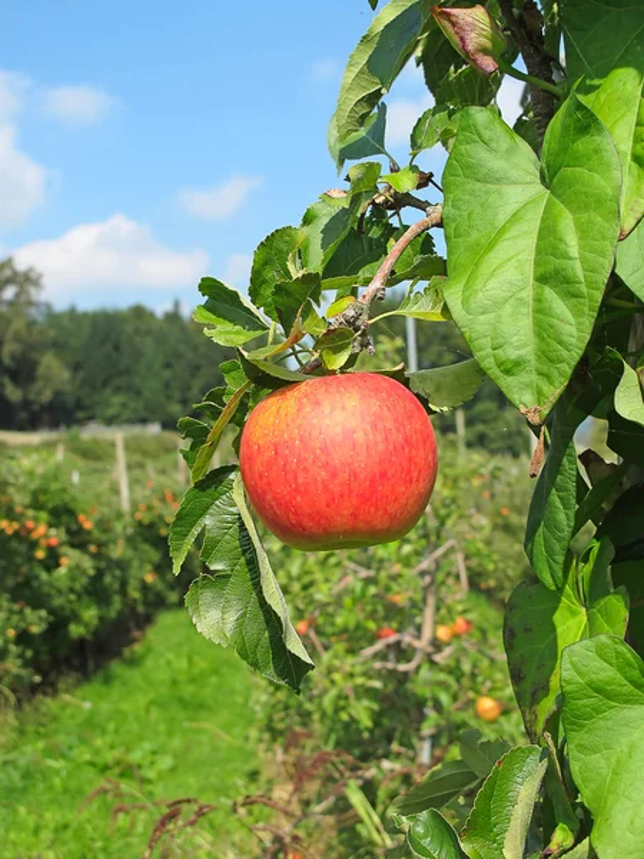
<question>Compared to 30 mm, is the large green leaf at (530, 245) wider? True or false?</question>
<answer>True</answer>
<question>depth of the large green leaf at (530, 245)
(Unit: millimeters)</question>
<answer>The depth is 485 mm.</answer>
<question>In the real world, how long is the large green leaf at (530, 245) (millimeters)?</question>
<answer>Looks like 113 mm.</answer>
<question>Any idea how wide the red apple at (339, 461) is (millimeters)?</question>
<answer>Best guess: 80 mm.</answer>
